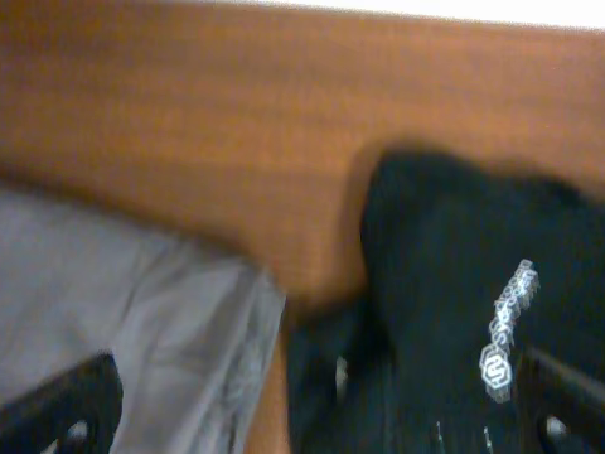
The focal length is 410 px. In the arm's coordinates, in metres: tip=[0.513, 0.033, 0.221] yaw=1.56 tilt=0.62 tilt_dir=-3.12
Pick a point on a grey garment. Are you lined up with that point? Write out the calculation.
Grey garment: at (54, 283)
Spot straight below the gripper: (325, 320)
Gap right in the image ≈ -0.187 m
Gap up in the image ≈ 0.025 m
Image right, in the arm's axes = (cos(yaw), sin(yaw)) = (cos(1.56), sin(1.56)) = (0.011, 1.000)
Image up, in the arm's axes = (-sin(yaw), cos(yaw)) = (-1.000, 0.011)
Move = gap right * image right + gap up * image up = -0.187 * (0.011, 1.000) + 0.025 * (-1.000, 0.011) = (-0.027, -0.187) m
Target = tip + move = (0.513, 0.033) + (-0.027, -0.187) = (0.486, -0.154) m
Length of the move = sqrt((-0.027)^2 + (-0.187)^2) = 0.189 m
Lined up (within 0.02 m)? 0.189 >= 0.02, so no
